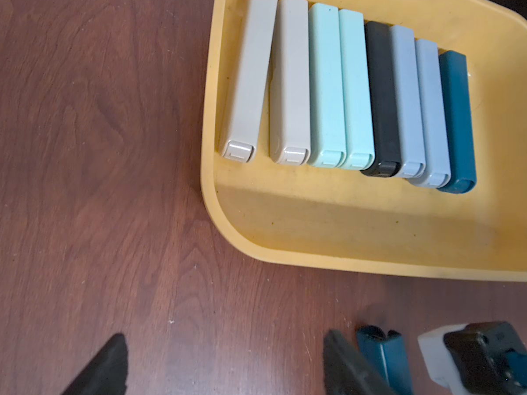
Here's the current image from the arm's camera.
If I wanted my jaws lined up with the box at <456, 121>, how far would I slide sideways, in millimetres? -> Looks like 223 millimetres right.
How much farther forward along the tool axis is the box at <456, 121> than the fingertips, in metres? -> Close to 0.217 metres.
